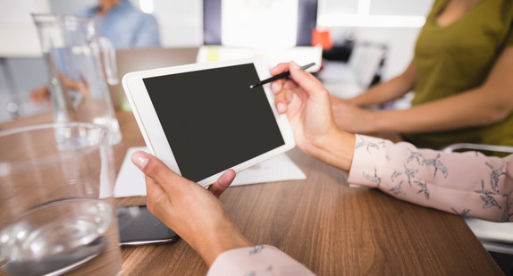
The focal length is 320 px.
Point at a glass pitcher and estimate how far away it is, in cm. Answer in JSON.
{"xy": [79, 71], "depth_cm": 52.0}
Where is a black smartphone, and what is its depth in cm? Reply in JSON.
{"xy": [142, 227], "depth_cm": 34.6}
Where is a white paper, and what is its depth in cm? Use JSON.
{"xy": [245, 177], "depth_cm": 45.9}
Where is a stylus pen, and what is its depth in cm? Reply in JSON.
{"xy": [279, 76], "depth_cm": 45.5}
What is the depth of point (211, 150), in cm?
36.8
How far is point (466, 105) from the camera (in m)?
0.59
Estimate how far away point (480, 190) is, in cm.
40.2
